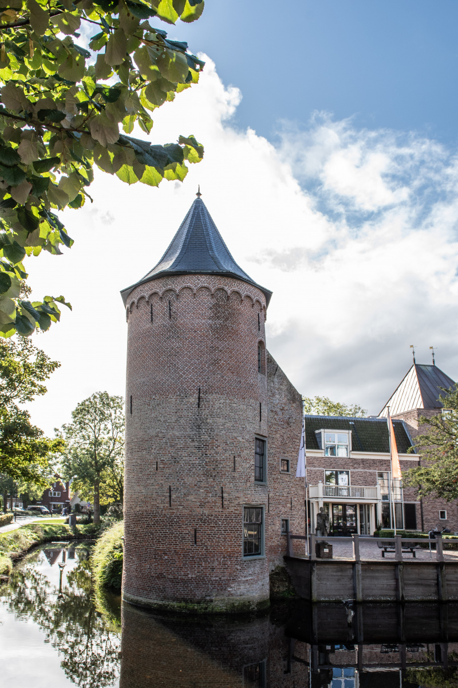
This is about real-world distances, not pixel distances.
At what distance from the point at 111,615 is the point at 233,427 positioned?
18.4ft

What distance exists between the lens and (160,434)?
13836 millimetres

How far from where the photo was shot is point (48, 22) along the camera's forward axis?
2.75 meters

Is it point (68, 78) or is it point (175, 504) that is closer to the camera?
point (68, 78)

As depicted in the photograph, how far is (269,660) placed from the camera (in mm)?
9711

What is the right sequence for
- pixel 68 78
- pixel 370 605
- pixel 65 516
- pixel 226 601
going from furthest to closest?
pixel 65 516, pixel 370 605, pixel 226 601, pixel 68 78

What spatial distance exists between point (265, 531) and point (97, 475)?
87.0ft

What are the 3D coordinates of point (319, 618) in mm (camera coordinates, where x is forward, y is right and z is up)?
(13305, 2414, -7302)

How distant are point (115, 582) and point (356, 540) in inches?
315

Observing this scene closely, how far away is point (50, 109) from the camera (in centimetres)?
296

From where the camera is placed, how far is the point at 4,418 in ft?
54.8

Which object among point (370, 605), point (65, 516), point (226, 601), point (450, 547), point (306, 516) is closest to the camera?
point (226, 601)

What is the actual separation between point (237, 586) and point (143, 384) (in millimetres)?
6002

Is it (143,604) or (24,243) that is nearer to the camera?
(24,243)

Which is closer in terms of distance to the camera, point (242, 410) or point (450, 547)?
point (242, 410)

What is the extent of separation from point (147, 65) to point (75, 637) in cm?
1125

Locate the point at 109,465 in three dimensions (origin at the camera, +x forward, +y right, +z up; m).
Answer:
(38.88, -9.28, -9.41)

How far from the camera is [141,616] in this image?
1247 centimetres

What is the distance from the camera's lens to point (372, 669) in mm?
9617

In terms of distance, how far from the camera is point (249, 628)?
11.7 meters

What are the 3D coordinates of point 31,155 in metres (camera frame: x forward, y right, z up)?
(2.97, -1.17, 1.12)

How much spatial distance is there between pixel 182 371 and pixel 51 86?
10.8m

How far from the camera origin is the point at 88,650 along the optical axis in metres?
9.79
